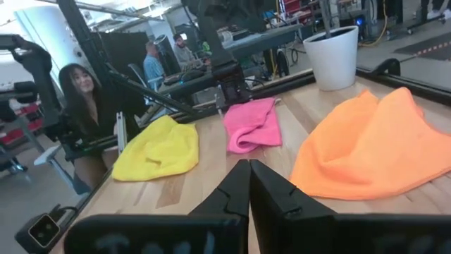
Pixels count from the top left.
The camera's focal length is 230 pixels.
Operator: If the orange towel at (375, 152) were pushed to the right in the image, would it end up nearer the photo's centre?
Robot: no
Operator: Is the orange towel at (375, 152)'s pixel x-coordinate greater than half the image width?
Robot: yes
